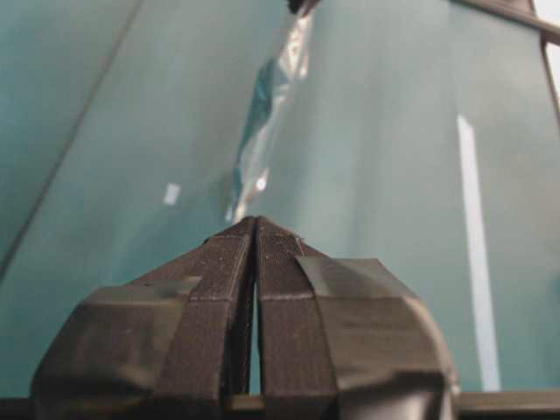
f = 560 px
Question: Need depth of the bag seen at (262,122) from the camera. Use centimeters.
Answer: Roughly 47.5 cm.

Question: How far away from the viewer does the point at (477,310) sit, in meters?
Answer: Roughly 0.432 m.

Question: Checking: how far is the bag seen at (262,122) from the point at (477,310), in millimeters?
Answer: Roughly 231 mm.

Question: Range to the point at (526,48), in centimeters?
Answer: Roughly 69.8 cm.

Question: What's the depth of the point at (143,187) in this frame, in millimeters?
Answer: Roughly 424 mm.

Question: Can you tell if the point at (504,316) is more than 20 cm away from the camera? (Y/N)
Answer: Y.

